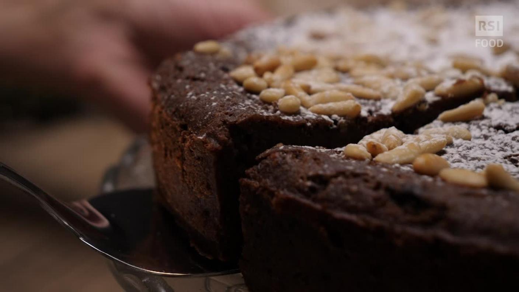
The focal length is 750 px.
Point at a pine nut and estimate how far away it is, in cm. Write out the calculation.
Location: (450, 132)
Edge pixels: (421, 131), (472, 135)
Size in the image = √((472 - 421)² + (135 - 131)²) = 51 px
Physical size ≈ 1.4 cm
Depth = focal length · physical size / size in the image = 750 · 1.4 / 51 = 20.6 cm
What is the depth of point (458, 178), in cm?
17.6
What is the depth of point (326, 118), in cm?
21.1
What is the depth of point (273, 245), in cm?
18.8
